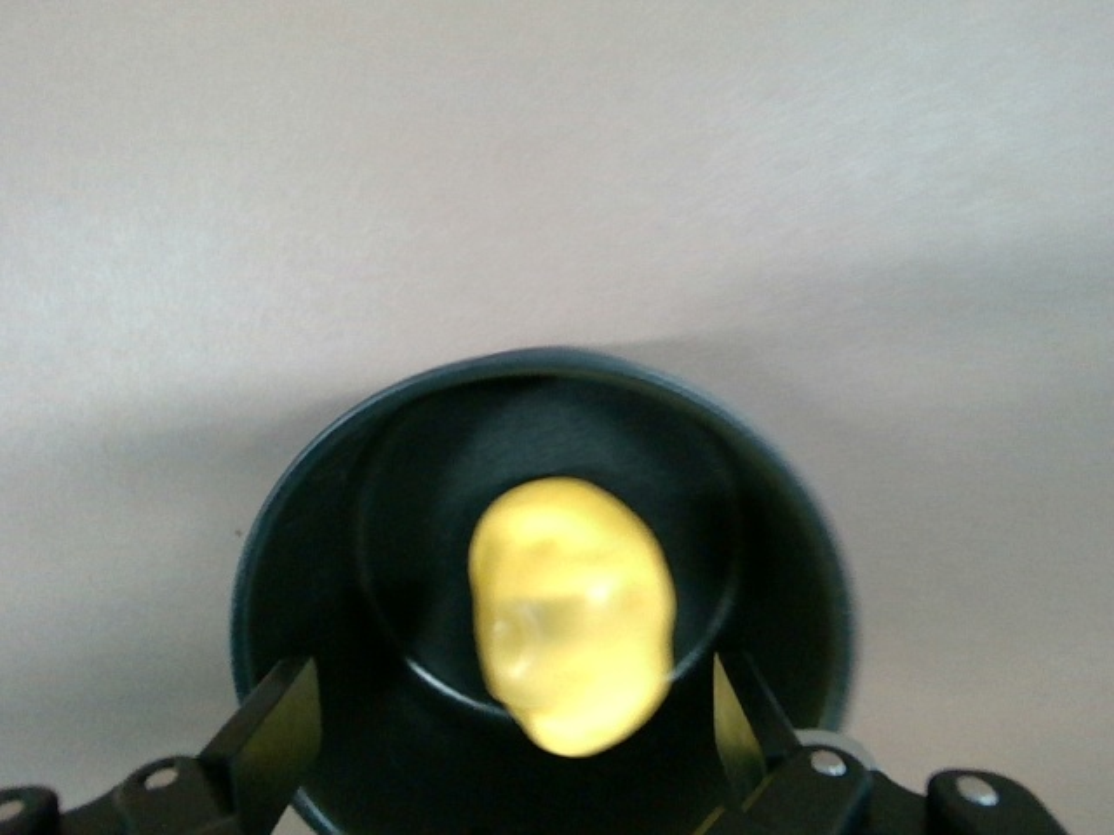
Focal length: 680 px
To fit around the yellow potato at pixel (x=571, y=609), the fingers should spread 7 cm.
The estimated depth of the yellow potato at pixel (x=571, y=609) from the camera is 21 cm.
